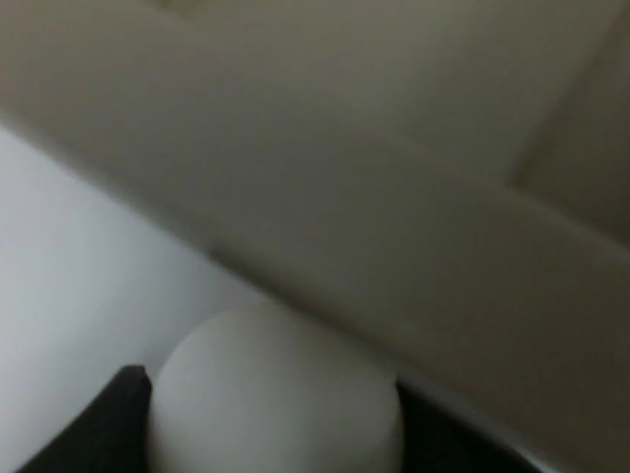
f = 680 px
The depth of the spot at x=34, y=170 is 15.8 cm.
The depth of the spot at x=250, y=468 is 9.0 cm.
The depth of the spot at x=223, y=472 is 9.0 cm.
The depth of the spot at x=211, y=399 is 9.5 cm.
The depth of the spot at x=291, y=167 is 14.6 cm.
